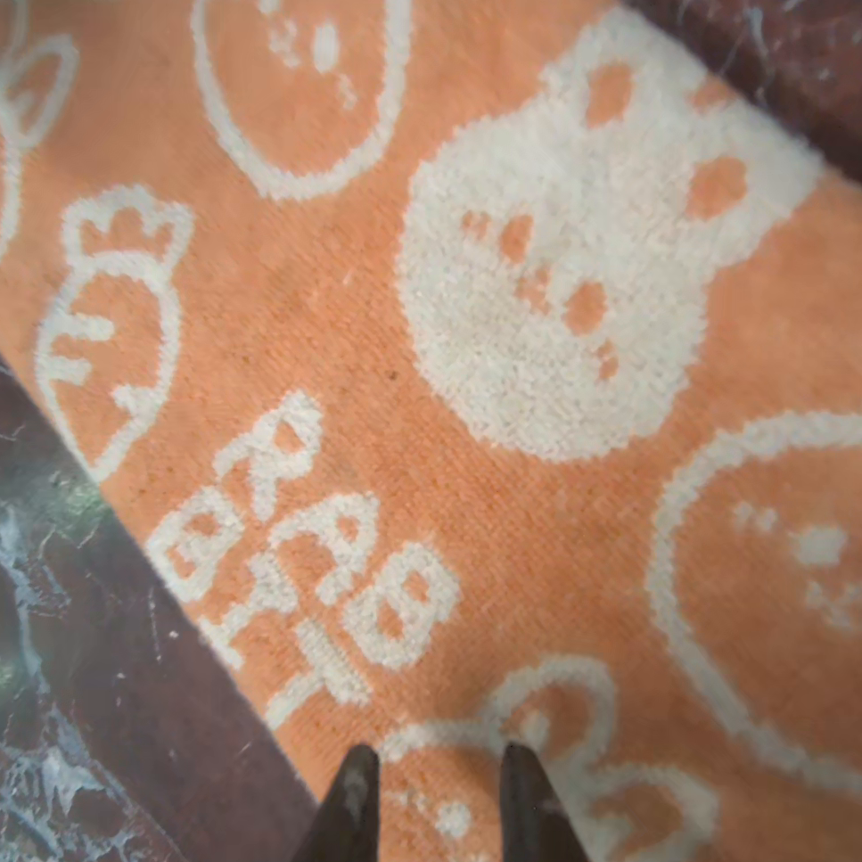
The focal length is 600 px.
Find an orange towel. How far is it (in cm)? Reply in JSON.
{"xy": [523, 354], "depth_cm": 9.5}
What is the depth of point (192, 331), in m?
0.121
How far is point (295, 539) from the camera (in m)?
0.115
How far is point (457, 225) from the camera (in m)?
0.096
